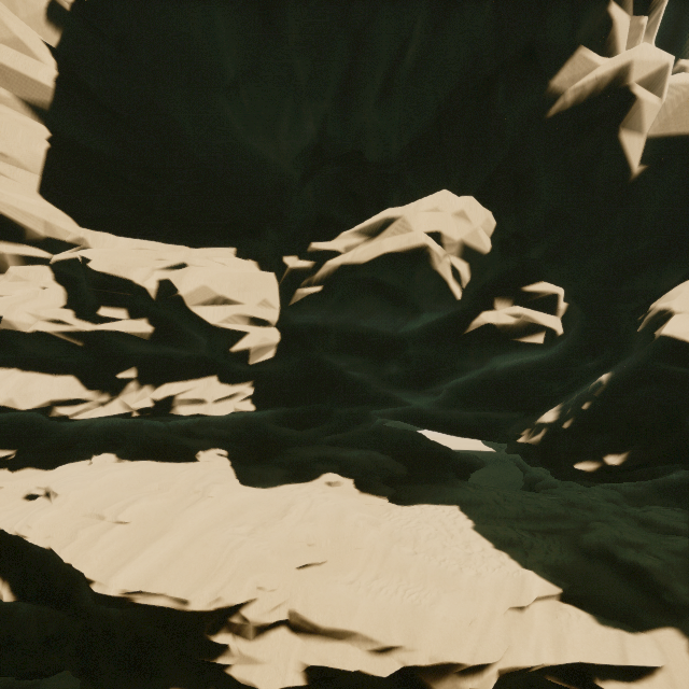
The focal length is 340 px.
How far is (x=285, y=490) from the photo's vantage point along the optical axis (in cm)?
1279

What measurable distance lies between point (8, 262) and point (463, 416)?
19.7 meters

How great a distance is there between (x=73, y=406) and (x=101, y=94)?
502 inches

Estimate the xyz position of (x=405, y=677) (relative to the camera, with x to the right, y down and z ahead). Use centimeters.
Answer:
(137, 753, 778)

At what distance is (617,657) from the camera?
719 centimetres

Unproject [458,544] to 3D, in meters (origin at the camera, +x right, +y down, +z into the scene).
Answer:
(3.65, 6.43, 11.09)

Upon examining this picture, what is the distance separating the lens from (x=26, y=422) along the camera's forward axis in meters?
12.7

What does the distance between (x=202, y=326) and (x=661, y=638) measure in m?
14.4

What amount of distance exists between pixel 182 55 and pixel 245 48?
283 cm

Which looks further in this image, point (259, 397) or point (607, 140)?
point (259, 397)

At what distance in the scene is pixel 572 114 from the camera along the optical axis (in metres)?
10.4

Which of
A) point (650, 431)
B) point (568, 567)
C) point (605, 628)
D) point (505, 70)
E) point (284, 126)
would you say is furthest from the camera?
point (284, 126)

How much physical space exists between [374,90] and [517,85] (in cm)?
498

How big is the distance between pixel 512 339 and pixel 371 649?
9.53 metres

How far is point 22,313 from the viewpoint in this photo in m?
11.1

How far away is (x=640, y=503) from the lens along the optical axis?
47.6ft

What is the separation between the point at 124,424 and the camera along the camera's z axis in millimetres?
14398

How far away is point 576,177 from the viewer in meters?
10.9

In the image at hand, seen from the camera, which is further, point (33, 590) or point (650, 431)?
point (33, 590)

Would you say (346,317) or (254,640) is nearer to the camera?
(254,640)

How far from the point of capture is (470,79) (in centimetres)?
1156

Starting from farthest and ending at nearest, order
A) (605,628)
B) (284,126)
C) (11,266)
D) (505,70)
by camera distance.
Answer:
(284,126) > (11,266) > (505,70) > (605,628)

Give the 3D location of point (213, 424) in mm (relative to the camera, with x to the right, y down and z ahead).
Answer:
(-5829, 3574, 15352)
